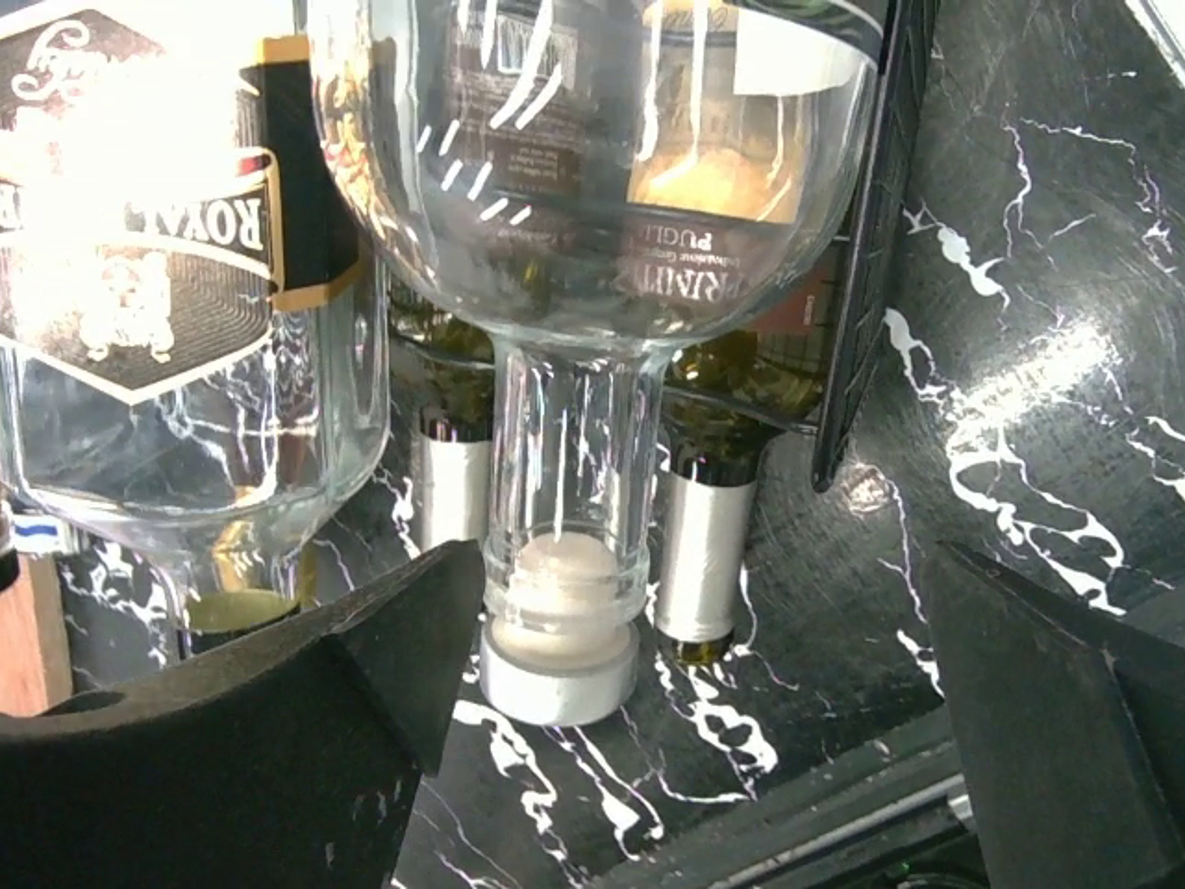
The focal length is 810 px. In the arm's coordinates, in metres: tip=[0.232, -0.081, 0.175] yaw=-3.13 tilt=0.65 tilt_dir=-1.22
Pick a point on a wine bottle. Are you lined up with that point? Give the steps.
Wine bottle: at (760, 365)
Where the gripper would land if lowered vertically: (784, 431)
Offset right in the picture ≈ -0.006 m
Offset up in the picture ≈ 0.021 m
Picture right, in the arm's axes = (cos(yaw), sin(yaw)) = (cos(-3.13), sin(-3.13)) = (-1.000, -0.012)
Picture up, in the arm's axes = (-sin(yaw), cos(yaw)) = (0.012, -1.000)
Move = offset right × picture right + offset up × picture up = -0.006 × (-1.000, -0.012) + 0.021 × (0.012, -1.000) = (0.006, -0.021) m
Target = tip + move = (0.232, -0.081) + (0.006, -0.021) = (0.238, -0.102) m
Distance to move = √(0.006² + (-0.021)²) = 0.022 m
Lined up (within 0.02 m)? 0.022 ≥ 0.02, so no
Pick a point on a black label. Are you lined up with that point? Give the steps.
Black label: at (162, 226)
Where the gripper would land if lowered vertically: (784, 431)
Offset right in the picture ≈ -0.099 m
Offset up in the picture ≈ 0.059 m
Picture right, in the arm's axes = (cos(yaw), sin(yaw)) = (cos(-3.13), sin(-3.13)) = (-1.000, -0.012)
Picture up, in the arm's axes = (-sin(yaw), cos(yaw)) = (0.012, -1.000)
Move = offset right × picture right + offset up × picture up = -0.099 × (-1.000, -0.012) + 0.059 × (0.012, -1.000) = (0.100, -0.058) m
Target = tip + move = (0.232, -0.081) + (0.100, -0.058) = (0.332, -0.139) m
Distance to move = √(0.100² + (-0.058)²) = 0.116 m
Lined up (within 0.02 m)? 0.116 ≥ 0.02, so no
